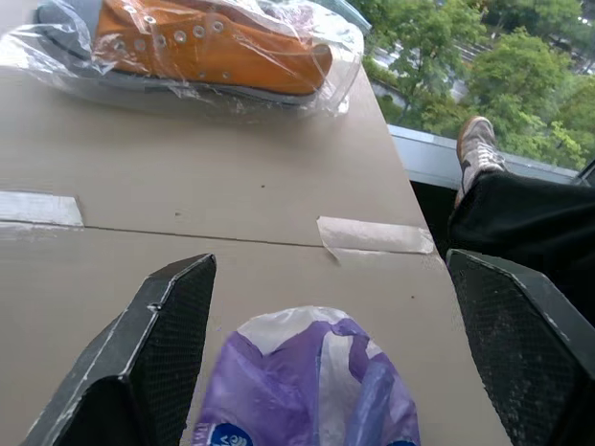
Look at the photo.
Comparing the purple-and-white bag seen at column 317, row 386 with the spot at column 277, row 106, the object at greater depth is the spot at column 277, row 106.
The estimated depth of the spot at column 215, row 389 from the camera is 170 mm.
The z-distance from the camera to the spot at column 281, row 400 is 166 mm.
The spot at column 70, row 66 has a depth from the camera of 308 mm.
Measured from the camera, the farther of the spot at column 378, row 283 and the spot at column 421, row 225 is the spot at column 421, row 225.
